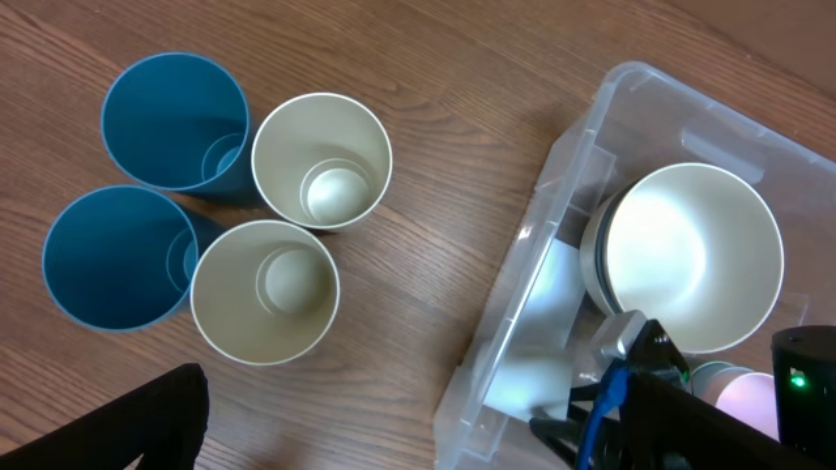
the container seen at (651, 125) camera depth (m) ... 0.397
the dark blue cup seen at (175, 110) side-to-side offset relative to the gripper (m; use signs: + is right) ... -0.188
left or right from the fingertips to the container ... right
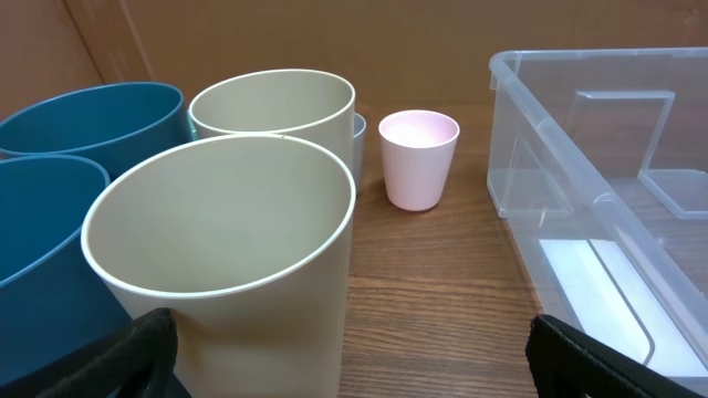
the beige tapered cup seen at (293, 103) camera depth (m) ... 0.244
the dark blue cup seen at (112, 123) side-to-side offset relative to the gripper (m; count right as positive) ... -0.158
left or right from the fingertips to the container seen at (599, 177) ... right
